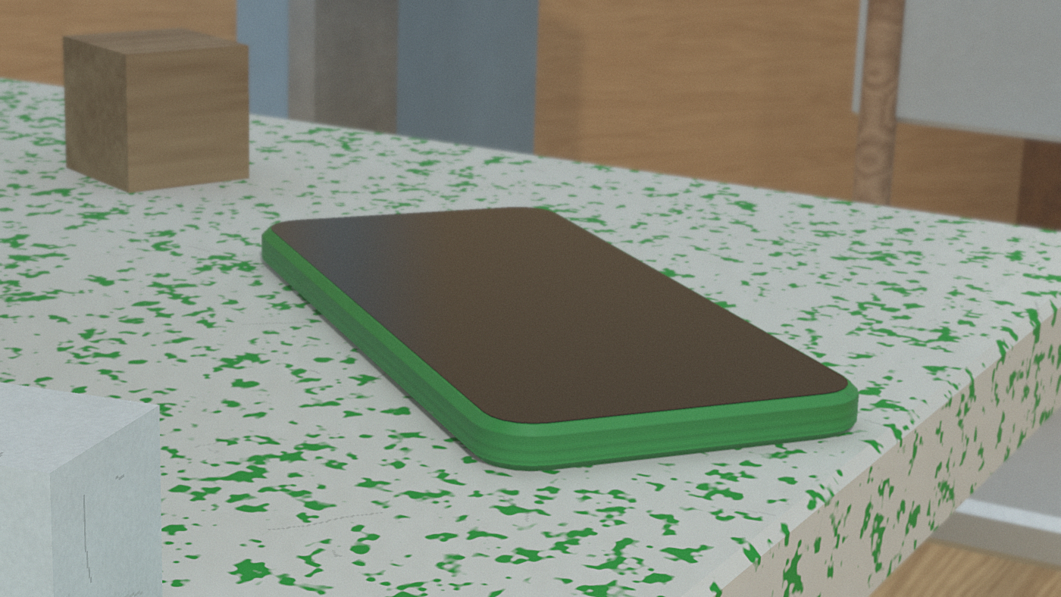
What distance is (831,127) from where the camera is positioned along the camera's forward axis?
9.974ft

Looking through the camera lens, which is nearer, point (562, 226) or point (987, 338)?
point (987, 338)

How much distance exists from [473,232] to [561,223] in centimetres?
2.3

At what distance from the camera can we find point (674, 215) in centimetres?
51.0

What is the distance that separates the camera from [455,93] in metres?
2.44

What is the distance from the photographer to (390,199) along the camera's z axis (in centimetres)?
51.6

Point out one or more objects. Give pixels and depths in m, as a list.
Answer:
- cube (156, 108): 0.512 m

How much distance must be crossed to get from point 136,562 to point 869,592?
14.2 cm

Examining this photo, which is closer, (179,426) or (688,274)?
(179,426)

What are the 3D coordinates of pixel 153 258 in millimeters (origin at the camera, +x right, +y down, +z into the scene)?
(-84, -9, 451)

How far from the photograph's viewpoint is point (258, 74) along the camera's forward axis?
2.20 meters

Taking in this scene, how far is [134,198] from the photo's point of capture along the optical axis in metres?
0.51

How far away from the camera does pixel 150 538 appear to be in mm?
271

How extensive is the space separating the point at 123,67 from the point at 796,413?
0.23 m

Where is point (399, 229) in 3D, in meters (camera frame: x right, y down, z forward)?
(-0.029, -0.016, 0.451)

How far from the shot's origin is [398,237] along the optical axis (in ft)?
1.46

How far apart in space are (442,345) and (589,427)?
1.86 inches

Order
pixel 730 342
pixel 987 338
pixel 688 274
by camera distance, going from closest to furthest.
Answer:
pixel 730 342, pixel 987 338, pixel 688 274
